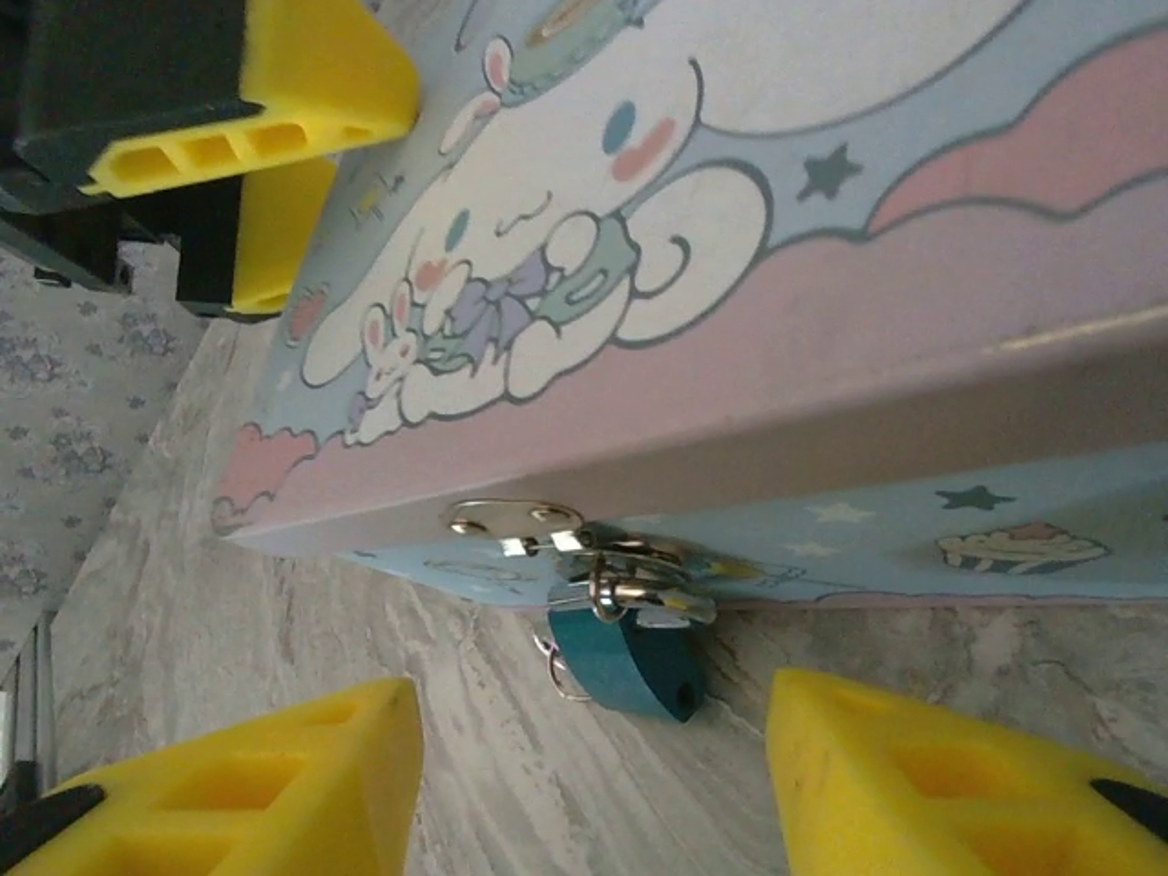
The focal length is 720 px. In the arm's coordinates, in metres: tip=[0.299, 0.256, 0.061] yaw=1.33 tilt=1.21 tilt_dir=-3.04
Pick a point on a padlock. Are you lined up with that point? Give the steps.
Padlock: pixel (630, 661)
Where the gripper would land if lowered straight down: (762, 757)
Offset right in the picture ≈ -0.007 m
Offset up in the picture ≈ 0.011 m
Picture right, in the arm's axes = (cos(yaw), sin(yaw)) = (cos(1.33), sin(1.33)) = (0.238, 0.971)
Picture up, in the arm's axes = (-sin(yaw), cos(yaw)) = (-0.971, 0.238)
Move = offset right × picture right + offset up × picture up = -0.007 × (0.238, 0.971) + 0.011 × (-0.971, 0.238) = (-0.012, -0.004) m
Target = tip + move = (0.299, 0.256) + (-0.012, -0.004) = (0.287, 0.252) m
Length of the move = √((-0.012)² + (-0.004)²) = 0.013 m
Lined up (within 0.02 m)? 0.013 < 0.02, so yes
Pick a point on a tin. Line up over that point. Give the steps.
Tin: pixel (732, 274)
Where the gripper would land if lowered straight down: (762, 757)
Offset right in the picture ≈ 0.047 m (measured parallel to the ground, though from here the point appears left of the landing spot)
Offset up in the picture ≈ 0.019 m
Picture right, in the arm's axes = (cos(yaw), sin(yaw)) = (cos(1.33), sin(1.33)) = (0.238, 0.971)
Picture up, in the arm's axes = (-sin(yaw), cos(yaw)) = (-0.971, 0.238)
Move = offset right × picture right + offset up × picture up = 0.047 × (0.238, 0.971) + 0.019 × (-0.971, 0.238) = (-0.007, 0.050) m
Target = tip + move = (0.299, 0.256) + (-0.007, 0.050) = (0.292, 0.306) m
Length of the move = √((-0.007)² + 0.050²) = 0.050 m
Lined up already (within 0.02 m)? 0.050 ≥ 0.02, so no
